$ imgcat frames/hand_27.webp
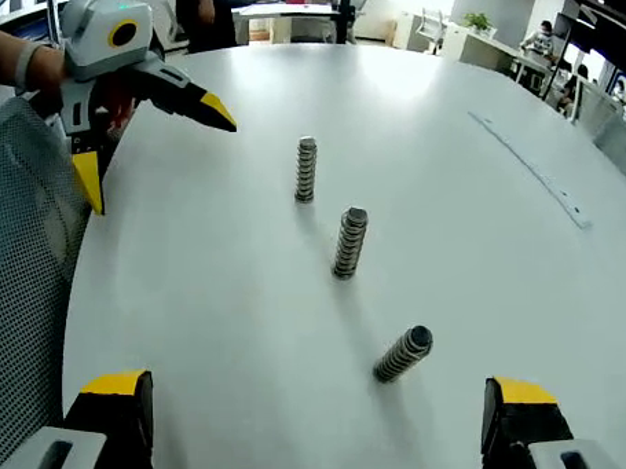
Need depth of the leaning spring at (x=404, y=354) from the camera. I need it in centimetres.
around 12.9 centimetres
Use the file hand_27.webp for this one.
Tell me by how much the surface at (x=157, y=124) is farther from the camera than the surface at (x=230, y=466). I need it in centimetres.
around 22.4 centimetres
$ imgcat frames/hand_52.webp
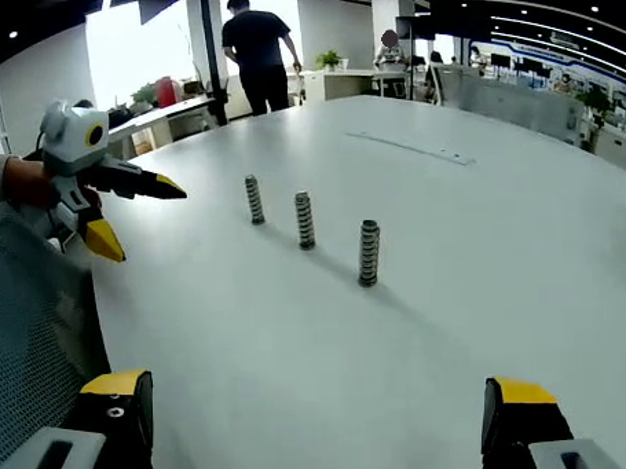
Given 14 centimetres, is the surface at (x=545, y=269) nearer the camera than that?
no
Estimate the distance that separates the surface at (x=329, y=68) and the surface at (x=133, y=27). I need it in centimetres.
around 298.8 centimetres
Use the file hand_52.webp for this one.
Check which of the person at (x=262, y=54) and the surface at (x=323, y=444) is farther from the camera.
the person at (x=262, y=54)
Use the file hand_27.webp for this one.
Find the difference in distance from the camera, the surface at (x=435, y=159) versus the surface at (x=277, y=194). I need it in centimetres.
around 6.6 centimetres
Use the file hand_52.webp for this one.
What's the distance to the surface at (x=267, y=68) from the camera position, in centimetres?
around 205.8 centimetres
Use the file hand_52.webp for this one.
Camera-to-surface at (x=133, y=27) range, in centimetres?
around 280.7 centimetres
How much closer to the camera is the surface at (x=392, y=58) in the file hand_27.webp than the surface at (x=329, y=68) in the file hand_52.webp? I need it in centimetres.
301.7 centimetres
